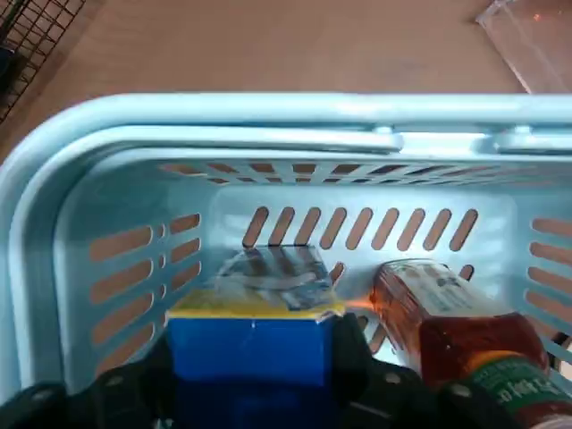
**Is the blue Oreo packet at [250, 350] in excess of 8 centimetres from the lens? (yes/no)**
yes

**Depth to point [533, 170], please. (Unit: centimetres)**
about 15.3 centimetres

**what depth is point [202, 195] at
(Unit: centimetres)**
about 27.0 centimetres

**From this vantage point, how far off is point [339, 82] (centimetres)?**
about 28.0 centimetres

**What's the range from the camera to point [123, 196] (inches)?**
about 6.3 inches

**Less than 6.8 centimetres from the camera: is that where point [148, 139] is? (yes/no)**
no

